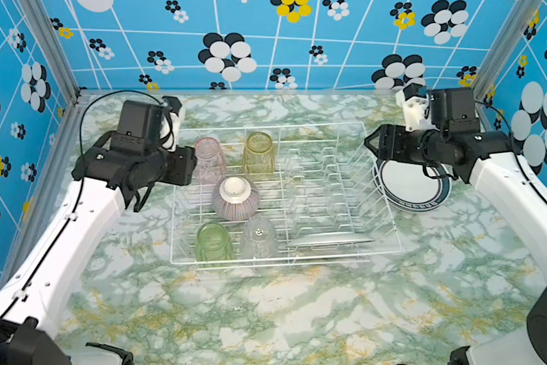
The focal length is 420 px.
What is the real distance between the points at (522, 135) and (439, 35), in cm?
32.5
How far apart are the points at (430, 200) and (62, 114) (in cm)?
101.7
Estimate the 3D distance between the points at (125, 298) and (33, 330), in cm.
48.7
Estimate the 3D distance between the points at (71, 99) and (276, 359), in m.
0.903
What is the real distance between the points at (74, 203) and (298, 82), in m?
0.855
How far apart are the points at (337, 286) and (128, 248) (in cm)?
45.7
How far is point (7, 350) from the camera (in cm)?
39.0
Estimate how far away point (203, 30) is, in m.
1.108
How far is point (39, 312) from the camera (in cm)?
41.5
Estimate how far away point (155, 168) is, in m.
0.650
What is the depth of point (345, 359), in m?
0.788
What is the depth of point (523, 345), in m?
0.528
